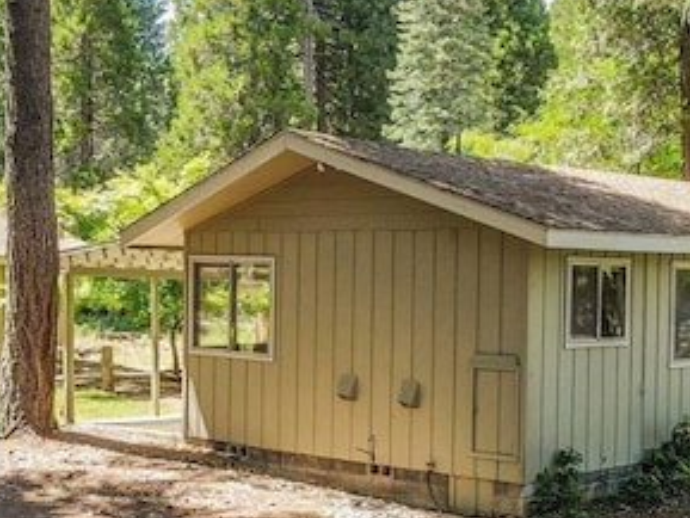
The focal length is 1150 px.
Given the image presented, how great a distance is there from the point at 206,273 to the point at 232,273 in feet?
1.47

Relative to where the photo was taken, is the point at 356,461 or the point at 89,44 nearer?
the point at 356,461

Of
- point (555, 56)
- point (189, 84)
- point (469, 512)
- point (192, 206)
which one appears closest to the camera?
point (469, 512)

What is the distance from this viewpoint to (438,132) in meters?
37.2

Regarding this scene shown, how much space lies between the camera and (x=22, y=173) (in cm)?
1291

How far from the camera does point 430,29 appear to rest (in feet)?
124

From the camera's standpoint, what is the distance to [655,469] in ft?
35.2

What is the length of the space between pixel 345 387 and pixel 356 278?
105 cm

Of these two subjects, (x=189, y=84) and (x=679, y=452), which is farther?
(x=189, y=84)

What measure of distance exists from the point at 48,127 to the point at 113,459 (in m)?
3.85

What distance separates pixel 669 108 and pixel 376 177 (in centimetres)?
1445

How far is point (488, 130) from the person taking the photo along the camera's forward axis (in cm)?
4023

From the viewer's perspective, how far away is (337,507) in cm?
1003

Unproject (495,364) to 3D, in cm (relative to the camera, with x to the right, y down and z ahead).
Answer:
(126, 88, 963)

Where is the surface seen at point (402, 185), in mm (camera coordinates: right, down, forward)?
(484, -626, 9836)

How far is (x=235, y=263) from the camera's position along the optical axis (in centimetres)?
1192

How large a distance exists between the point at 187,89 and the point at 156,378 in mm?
17914

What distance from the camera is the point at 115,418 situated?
15.4 m

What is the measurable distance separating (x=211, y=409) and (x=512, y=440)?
3.83 metres

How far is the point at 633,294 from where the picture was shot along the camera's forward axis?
10.7 meters

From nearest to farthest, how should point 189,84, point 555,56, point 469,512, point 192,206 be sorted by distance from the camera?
point 469,512
point 192,206
point 189,84
point 555,56

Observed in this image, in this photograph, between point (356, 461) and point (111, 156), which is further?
point (111, 156)

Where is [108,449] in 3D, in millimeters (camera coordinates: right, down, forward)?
(-2611, 2107, 12483)
